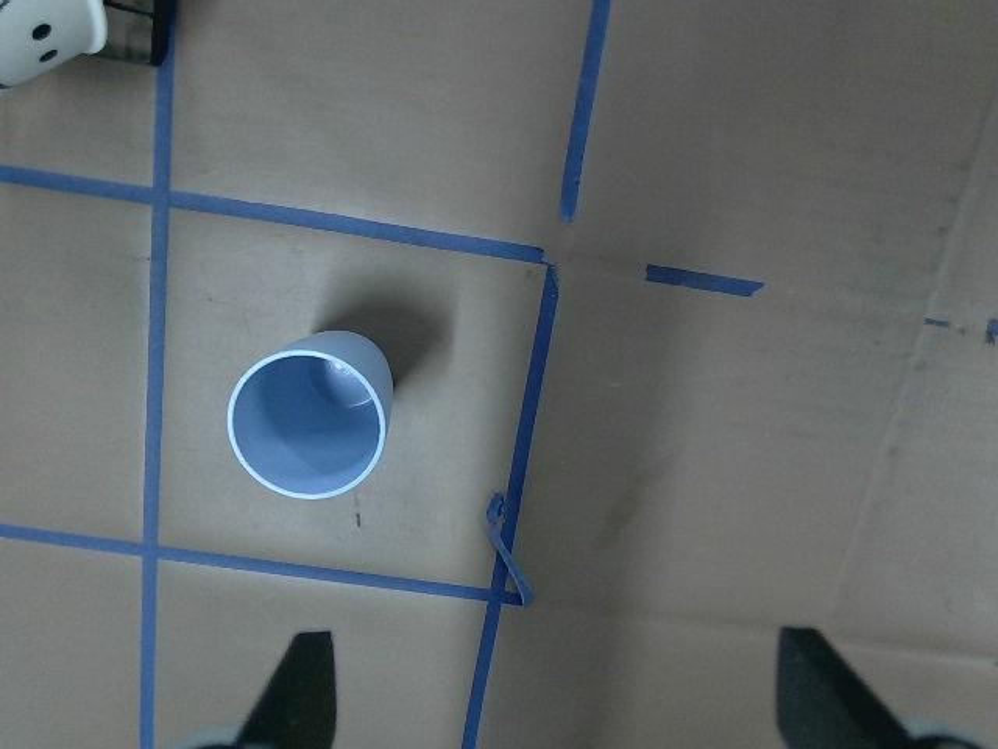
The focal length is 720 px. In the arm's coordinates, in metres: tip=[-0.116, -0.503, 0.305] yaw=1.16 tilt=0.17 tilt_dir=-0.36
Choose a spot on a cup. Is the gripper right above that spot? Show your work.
Cup: pixel (309, 409)
Going straight down, the gripper lands at: (517, 336)
Gap right in the image ≈ -0.129 m
Gap up in the image ≈ -0.040 m
Image right, in the arm's axes = (cos(yaw), sin(yaw)) = (cos(1.16), sin(1.16)) = (0.399, 0.917)
Image up, in the arm's axes = (-sin(yaw), cos(yaw)) = (-0.917, 0.399)
Move = gap right * image right + gap up * image up = -0.129 * (0.399, 0.917) + (-0.040) * (-0.917, 0.399) = (-0.015, -0.134) m
New position = tip + move = (-0.116, -0.503) + (-0.015, -0.134) = (-0.131, -0.637) m
Distance to move = sqrt((-0.015)^2 + (-0.134)^2) = 0.135 m
Lined up (within 0.02 m)? 0.135 >= 0.02, so no
